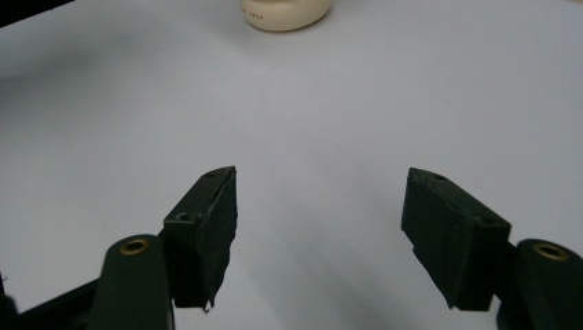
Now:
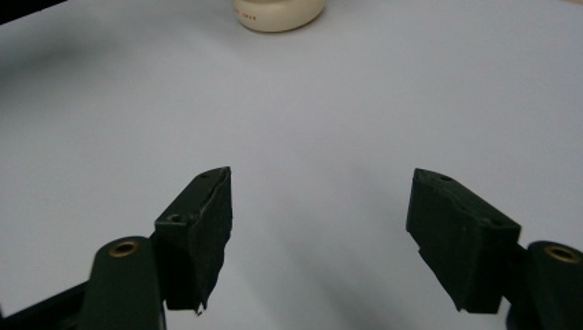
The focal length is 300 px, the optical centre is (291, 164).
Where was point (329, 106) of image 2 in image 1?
[335, 106]
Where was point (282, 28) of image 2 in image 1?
[289, 27]
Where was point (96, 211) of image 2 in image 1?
[105, 208]
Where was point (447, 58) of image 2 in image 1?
[454, 58]
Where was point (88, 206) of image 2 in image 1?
[97, 203]
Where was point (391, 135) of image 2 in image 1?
[396, 136]
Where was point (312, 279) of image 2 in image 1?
[316, 279]
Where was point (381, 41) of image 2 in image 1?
[388, 41]
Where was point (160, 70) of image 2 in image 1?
[167, 69]
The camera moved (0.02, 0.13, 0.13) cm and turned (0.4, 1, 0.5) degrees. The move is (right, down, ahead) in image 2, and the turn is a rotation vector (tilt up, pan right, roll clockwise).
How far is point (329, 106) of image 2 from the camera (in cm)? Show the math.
Match in image 1: (335, 106)
Lens distortion: small
Corrected for the turn = (335, 106) rotated by (-0.4, -1, -0.5) degrees = (329, 108)
Parallax in y = 108 − 106 = 2 px, too small to triangulate
Depth ≈ 23.7 cm
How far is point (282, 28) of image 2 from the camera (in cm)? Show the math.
Match in image 1: (289, 27)
Lens distortion: small
Corrected for the turn = (289, 27) rotated by (-0.4, -1, -0.5) degrees = (283, 30)
Parallax in y = 30 − 28 = 2 px, too small to triangulate
Depth ≈ 30.6 cm
